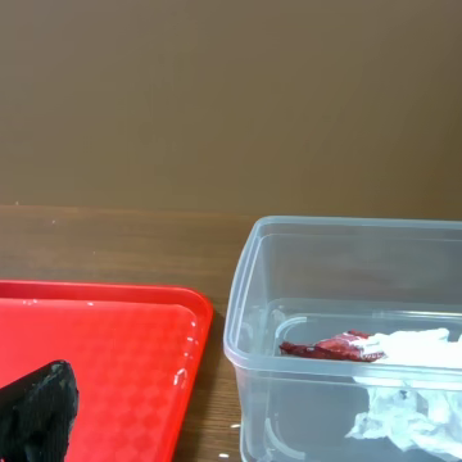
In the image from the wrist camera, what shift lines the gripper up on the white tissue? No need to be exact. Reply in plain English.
Go 10 centimeters to the right and 16 centimeters down.
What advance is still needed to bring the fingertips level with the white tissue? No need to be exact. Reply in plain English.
That'd be 13 centimeters.
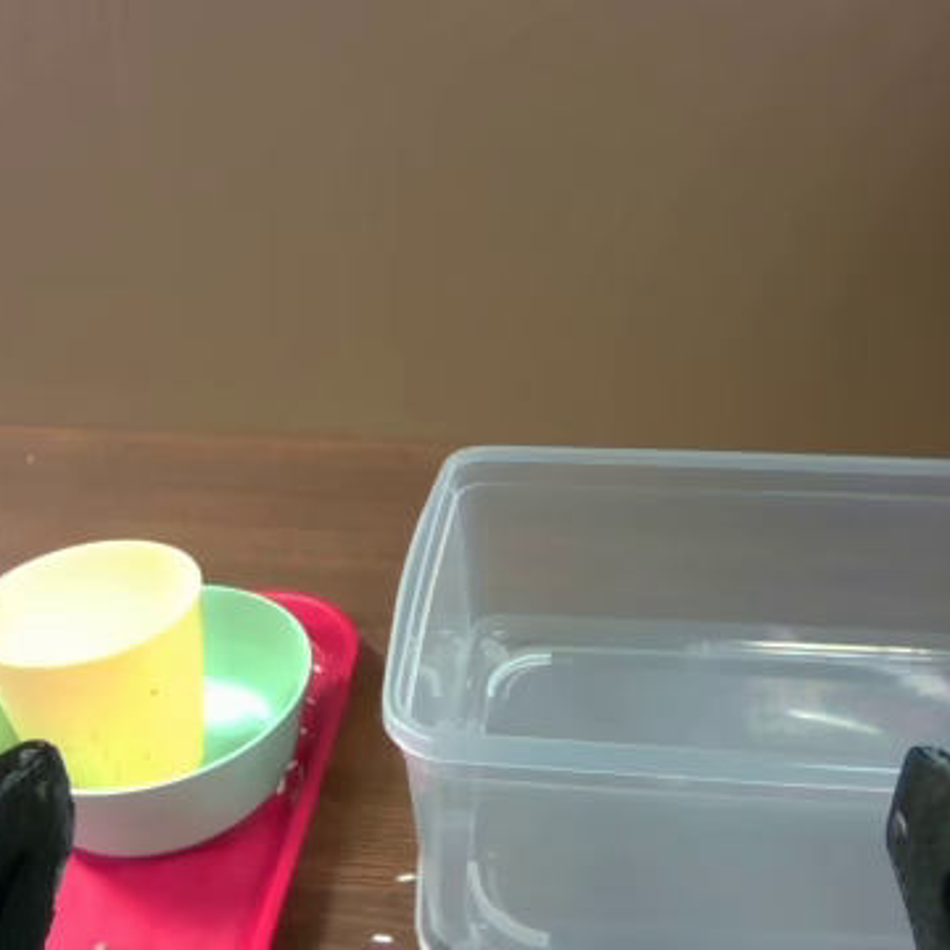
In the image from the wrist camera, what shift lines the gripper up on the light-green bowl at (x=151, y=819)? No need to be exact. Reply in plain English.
Go 11 centimeters to the left and 15 centimeters down.
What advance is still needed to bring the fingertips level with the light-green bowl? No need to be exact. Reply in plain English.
That'd be 14 centimeters.
